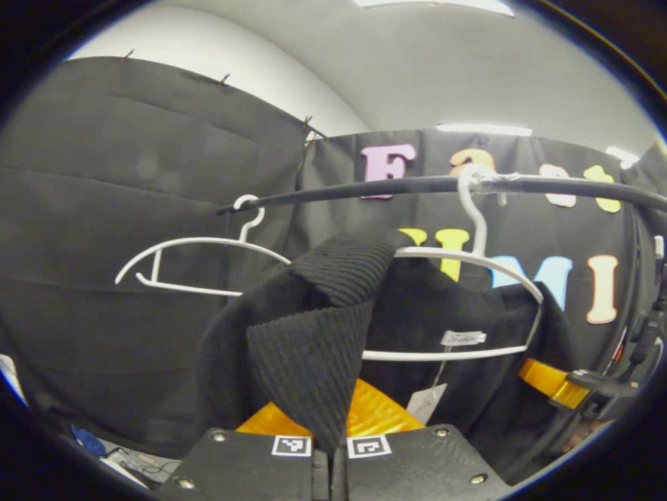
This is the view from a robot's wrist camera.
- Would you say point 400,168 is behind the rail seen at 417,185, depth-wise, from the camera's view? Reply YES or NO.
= YES
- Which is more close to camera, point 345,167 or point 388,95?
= point 345,167
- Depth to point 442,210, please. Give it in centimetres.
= 102.7
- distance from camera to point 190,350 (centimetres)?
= 80.1
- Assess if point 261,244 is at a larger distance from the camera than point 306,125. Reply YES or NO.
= NO
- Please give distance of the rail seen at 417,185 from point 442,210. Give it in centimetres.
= 89.8
